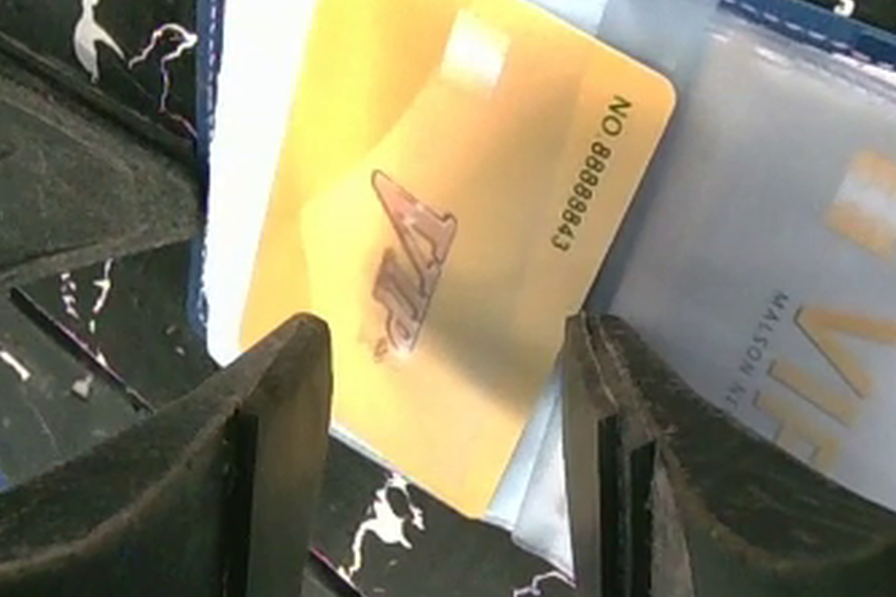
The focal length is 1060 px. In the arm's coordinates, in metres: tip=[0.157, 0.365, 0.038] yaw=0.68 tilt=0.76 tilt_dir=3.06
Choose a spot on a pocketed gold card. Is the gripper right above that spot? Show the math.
Pocketed gold card: at (466, 146)
Spot straight below the gripper: (484, 304)
Error right in the image ≈ -0.003 m
Error up in the image ≈ 0.024 m
Image right, in the arm's axes = (cos(yaw), sin(yaw)) = (cos(0.68), sin(0.68)) = (0.778, 0.629)
Image up, in the arm's axes = (-sin(yaw), cos(yaw)) = (-0.629, 0.778)
Move = error right · image right + error up · image up = -0.003 · (0.778, 0.629) + 0.024 · (-0.629, 0.778) = (-0.017, 0.017) m
Goal = tip + move = (0.157, 0.365) + (-0.017, 0.017) = (0.140, 0.382) m
Length of the move = √((-0.017)² + 0.017²) = 0.024 m
Lined up (within 0.02 m)? 0.024 ≥ 0.02, so no
